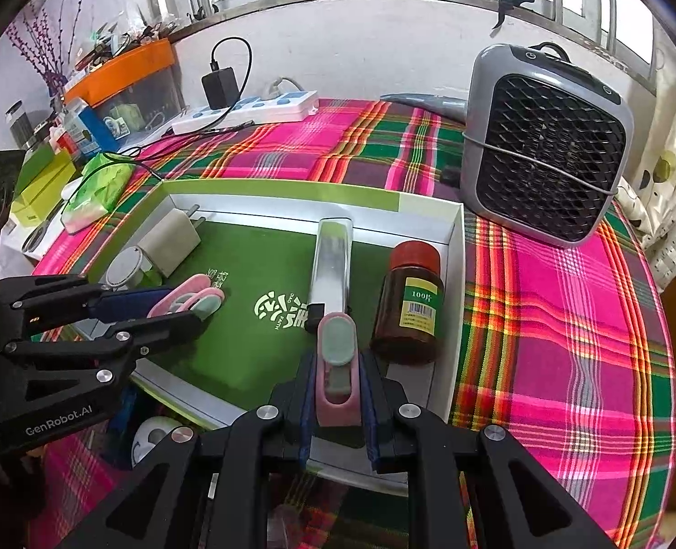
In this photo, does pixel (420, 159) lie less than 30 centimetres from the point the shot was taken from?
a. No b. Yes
b
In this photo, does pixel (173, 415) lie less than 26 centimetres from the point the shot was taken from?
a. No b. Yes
b
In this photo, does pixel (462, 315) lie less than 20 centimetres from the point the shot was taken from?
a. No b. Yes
b
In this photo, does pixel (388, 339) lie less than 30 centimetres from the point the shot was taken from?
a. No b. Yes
b
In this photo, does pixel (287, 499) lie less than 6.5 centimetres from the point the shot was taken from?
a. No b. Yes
a
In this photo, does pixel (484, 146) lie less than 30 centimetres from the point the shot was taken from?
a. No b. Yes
b
